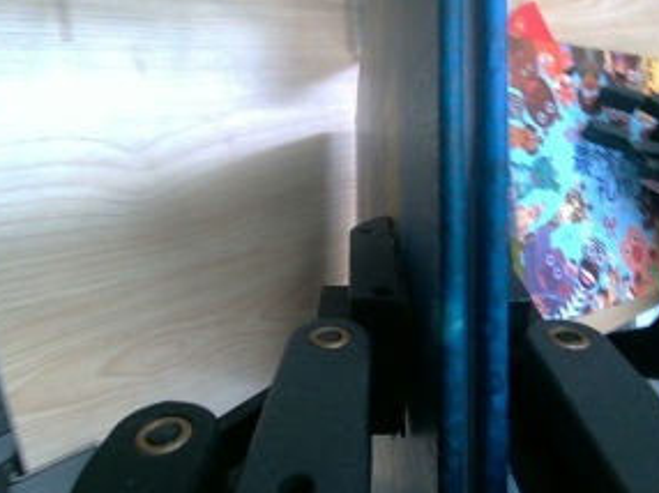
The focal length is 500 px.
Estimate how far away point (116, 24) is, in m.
0.290
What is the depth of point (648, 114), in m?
0.470
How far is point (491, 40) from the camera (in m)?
0.064
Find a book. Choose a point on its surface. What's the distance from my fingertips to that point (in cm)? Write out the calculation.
Where the fingertips would meet: pixel (410, 262), depth ≈ 11.2 cm
Book: pixel (595, 224), depth ≈ 48.8 cm
Forward = object depth − fingertip depth = 48.8 − 11.2 = 37.6 cm
Right of the fingertips ≈ 21.4 cm
Down from the fingertips ≈ -3.0 cm
Total distance = √(forward² + right² + down²) = √(37.6² + 21.4² + (-3.0)²) = 43.4 cm
